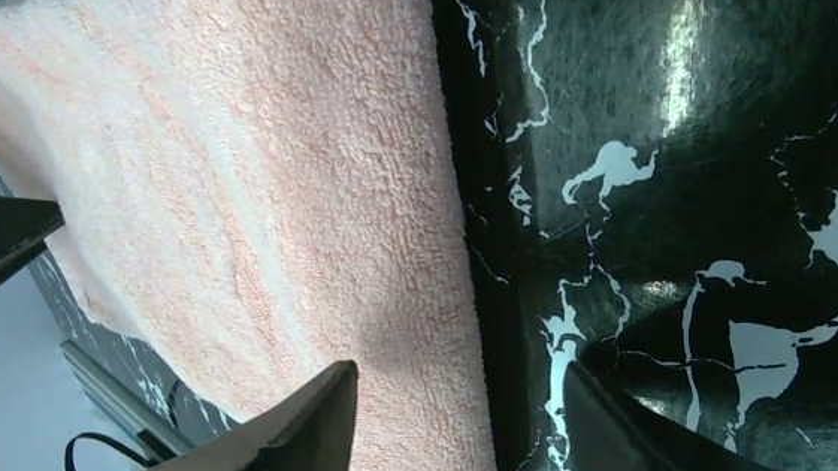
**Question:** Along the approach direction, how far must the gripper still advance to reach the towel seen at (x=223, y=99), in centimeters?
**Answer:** 4.4 cm

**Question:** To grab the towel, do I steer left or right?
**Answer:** left

